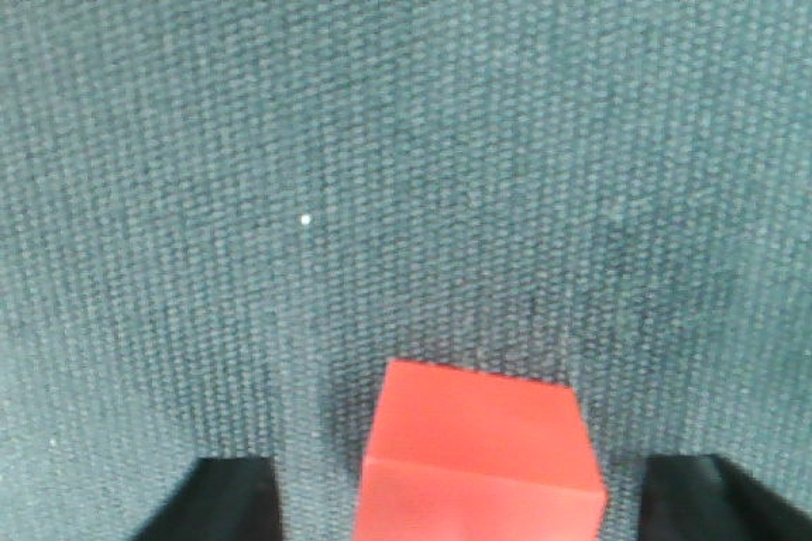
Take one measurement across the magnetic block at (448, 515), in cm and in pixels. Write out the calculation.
Physical span ~ 3.4 cm
Edge pixels: (359, 502), (597, 537)
Apparent span = sqrt((597 - 359)**2 + (537 - 502)**2) = 241 px
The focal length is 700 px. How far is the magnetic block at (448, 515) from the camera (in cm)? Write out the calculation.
Depth = focal length * physical span / apparent span = 700 * 3.4 / 241 = 9.9 cm
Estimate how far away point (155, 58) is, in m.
0.115
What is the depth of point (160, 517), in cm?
9.7
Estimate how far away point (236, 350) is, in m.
0.131
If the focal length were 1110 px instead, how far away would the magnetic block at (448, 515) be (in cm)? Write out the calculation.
Depth = focal length * physical span / apparent span = 1110 * 3.4 / 241 = 15.7 cm
